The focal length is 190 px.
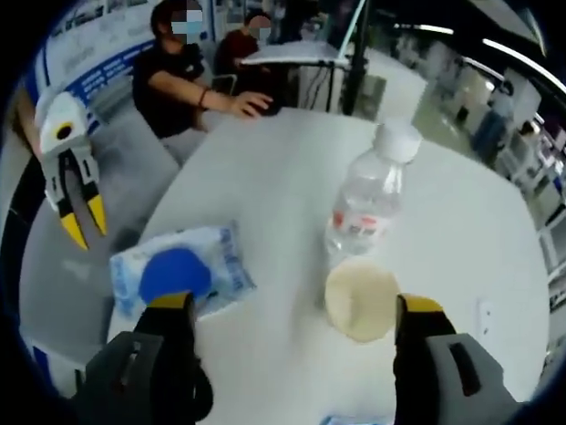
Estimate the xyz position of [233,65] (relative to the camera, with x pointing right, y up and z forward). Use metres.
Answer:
(-0.457, 1.305, 1.315)

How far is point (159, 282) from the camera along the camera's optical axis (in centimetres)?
20.0

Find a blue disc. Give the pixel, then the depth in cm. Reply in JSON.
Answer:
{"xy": [178, 272], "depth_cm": 21.1}

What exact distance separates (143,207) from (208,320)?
242 millimetres

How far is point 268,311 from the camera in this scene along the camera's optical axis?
19.9 cm

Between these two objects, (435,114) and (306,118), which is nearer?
(306,118)

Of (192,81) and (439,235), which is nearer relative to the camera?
(439,235)

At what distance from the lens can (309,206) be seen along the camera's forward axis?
0.922 feet

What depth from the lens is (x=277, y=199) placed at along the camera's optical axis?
0.948ft

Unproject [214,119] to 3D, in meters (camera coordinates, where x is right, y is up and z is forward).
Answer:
(-0.363, 0.487, 0.887)

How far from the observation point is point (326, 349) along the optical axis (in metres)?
0.171

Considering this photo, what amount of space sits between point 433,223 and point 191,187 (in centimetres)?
42.3

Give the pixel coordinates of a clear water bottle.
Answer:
(369, 208)

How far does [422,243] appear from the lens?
0.241 meters

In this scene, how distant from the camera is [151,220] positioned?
0.874 ft

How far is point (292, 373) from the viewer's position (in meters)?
0.156

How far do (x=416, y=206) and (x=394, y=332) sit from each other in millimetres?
216

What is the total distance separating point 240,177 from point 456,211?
0.427 meters

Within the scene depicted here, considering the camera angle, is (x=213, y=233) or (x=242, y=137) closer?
(x=213, y=233)

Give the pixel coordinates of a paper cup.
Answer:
[360, 299]
